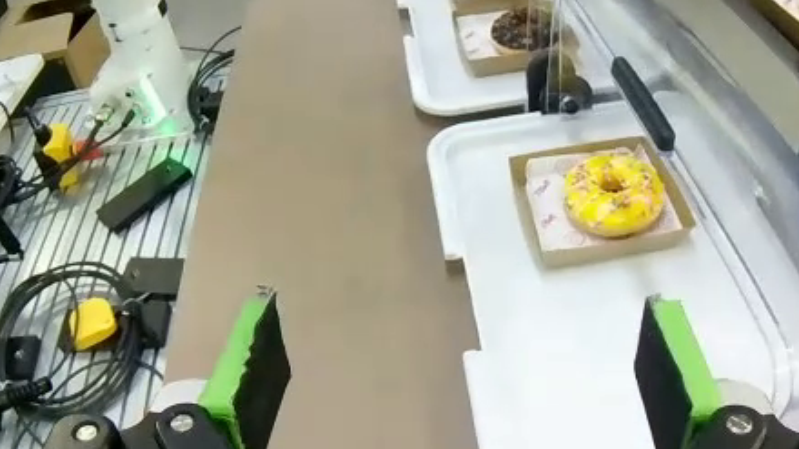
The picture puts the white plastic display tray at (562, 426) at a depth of 43.7 cm.
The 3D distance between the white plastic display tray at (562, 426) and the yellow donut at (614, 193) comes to 22.2 cm.
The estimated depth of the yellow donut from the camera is 57.8 cm.
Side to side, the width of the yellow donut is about 9.0 cm.
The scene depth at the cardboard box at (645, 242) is 54.7 cm.
